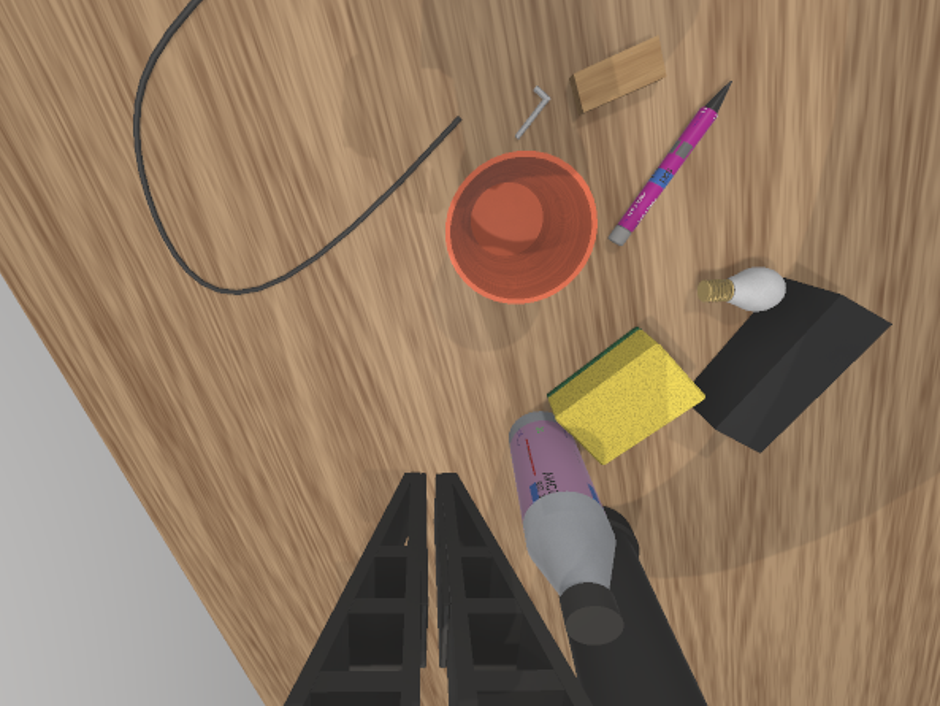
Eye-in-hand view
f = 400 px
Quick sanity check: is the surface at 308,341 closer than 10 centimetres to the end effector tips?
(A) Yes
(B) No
B
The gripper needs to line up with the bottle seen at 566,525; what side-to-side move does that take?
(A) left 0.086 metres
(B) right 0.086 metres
B
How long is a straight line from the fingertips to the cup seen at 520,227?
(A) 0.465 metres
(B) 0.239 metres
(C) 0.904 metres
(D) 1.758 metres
B
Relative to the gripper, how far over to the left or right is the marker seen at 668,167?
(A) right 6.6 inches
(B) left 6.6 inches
A
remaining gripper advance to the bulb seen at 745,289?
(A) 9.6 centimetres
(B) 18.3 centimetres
B
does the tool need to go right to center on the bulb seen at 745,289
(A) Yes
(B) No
A
